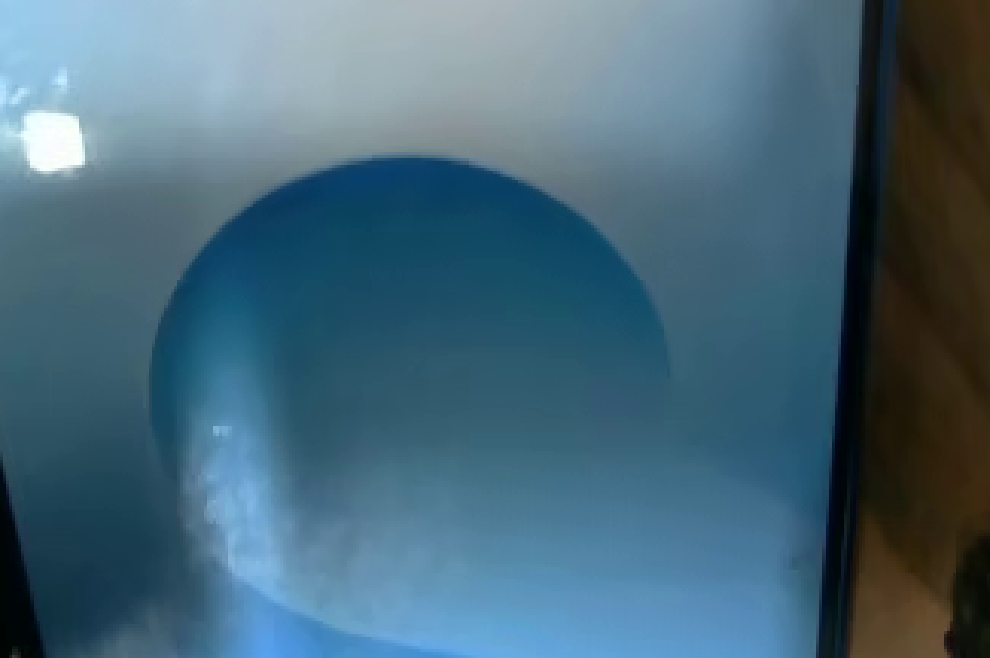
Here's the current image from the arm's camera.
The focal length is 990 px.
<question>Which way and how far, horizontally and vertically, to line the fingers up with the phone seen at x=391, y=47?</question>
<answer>0.6 cm left; 5.2 cm up</answer>
